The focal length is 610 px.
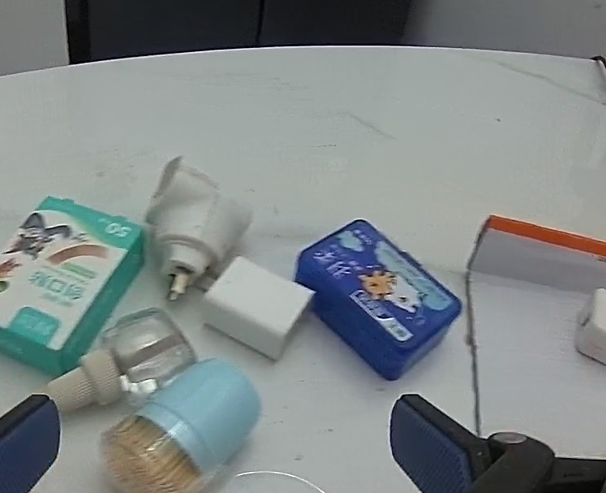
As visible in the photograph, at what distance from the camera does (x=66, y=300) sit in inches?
11.84

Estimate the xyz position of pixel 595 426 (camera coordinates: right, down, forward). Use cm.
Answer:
(18.2, 10.7, 33.1)

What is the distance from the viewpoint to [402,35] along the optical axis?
5.053 ft

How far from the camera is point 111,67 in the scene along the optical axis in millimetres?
525

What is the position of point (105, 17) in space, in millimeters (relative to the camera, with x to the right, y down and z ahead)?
(-420, -505, 1211)

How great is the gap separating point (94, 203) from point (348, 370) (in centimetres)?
20.5

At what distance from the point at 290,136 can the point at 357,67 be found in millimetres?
149

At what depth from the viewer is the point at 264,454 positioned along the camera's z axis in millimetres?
293

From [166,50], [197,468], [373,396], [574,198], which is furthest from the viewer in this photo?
[166,50]

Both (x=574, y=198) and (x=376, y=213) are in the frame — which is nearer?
(x=376, y=213)

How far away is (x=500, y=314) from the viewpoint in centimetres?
38.2

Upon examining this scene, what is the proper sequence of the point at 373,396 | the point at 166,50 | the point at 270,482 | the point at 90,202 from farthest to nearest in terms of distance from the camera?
the point at 166,50 → the point at 90,202 → the point at 373,396 → the point at 270,482

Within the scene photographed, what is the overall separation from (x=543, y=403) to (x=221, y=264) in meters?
0.216

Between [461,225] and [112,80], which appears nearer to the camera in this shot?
[461,225]

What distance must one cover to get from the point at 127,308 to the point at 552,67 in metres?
0.591

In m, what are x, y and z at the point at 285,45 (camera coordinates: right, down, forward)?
(-0.036, -0.496, 1.445)

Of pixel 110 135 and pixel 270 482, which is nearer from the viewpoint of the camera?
pixel 270 482

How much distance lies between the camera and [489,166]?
0.505 m

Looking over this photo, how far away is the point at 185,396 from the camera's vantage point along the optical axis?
26.1cm

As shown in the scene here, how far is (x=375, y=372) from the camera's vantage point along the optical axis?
0.339m

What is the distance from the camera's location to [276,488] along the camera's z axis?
28.1 cm

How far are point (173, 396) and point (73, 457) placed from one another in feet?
0.222

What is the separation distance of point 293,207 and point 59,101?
227mm
